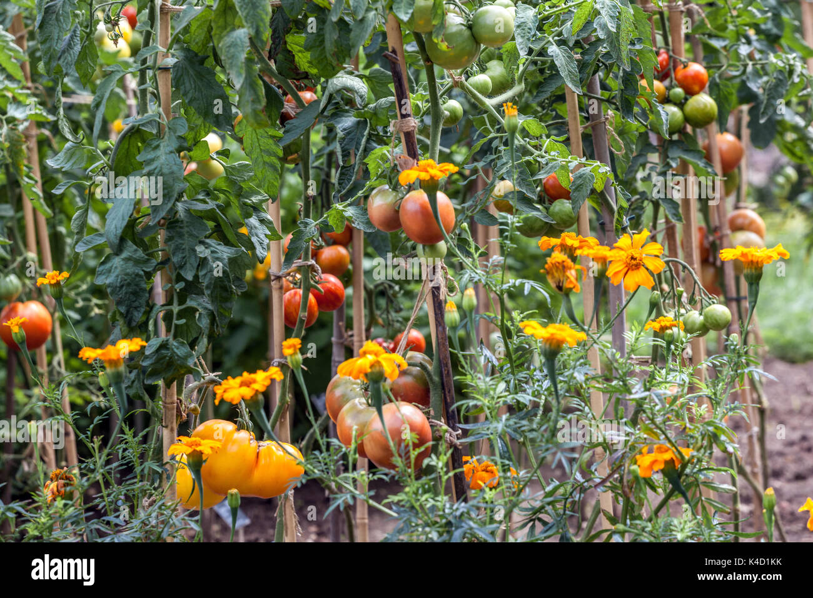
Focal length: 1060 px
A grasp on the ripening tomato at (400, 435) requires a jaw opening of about 7.3 cm.
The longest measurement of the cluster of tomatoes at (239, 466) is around 13.3 cm.
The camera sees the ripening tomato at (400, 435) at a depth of 105.6 cm.
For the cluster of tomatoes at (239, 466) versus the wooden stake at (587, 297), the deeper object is the wooden stake.
